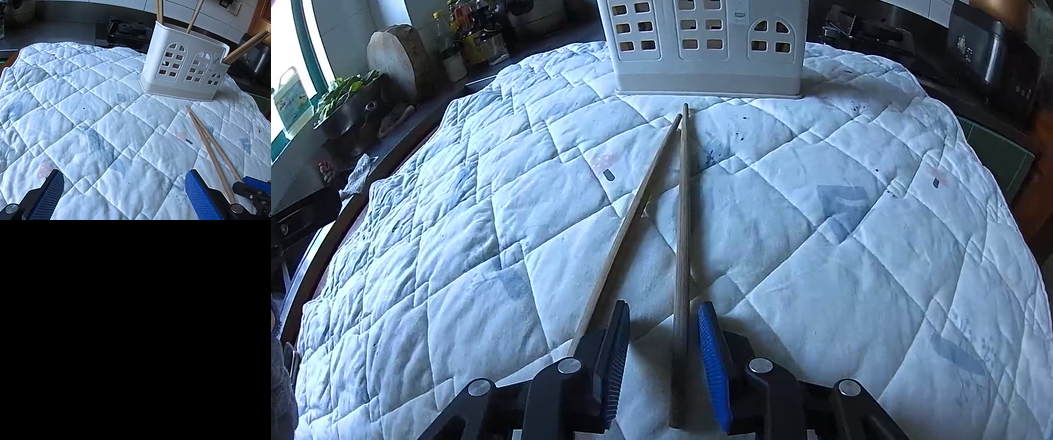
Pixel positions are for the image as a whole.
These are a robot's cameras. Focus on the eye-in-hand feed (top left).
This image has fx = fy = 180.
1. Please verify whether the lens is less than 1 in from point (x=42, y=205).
No.
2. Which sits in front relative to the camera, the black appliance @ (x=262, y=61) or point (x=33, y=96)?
It's point (x=33, y=96).
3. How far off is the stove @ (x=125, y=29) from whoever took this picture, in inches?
I'd estimate 29.3 in.
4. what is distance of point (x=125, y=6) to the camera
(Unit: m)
I'd estimate 0.935 m.
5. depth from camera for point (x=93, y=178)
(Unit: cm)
That's 19.2 cm.
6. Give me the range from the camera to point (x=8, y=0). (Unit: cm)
50.2 cm or so.
